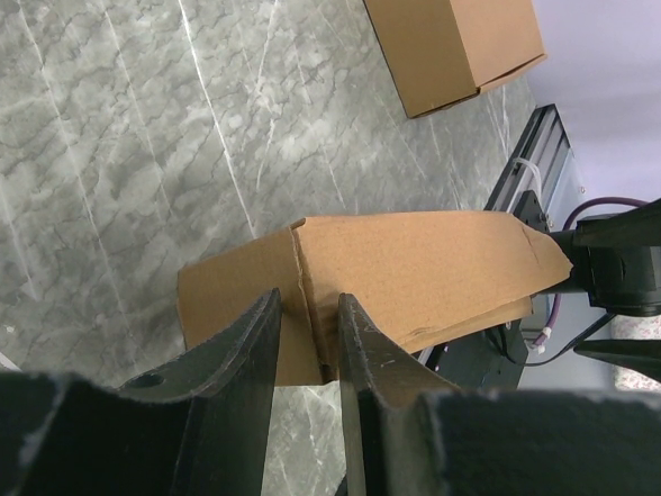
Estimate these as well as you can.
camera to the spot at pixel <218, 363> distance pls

Roughly 3.3 in.

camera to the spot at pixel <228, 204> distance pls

Roughly 9.2 in.

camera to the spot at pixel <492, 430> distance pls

Roughly 1.2 in.

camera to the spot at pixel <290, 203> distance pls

Roughly 10.4 in.

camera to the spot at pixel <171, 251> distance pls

Roughly 8.2 in.

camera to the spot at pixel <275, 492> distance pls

Roughly 9.3 in.

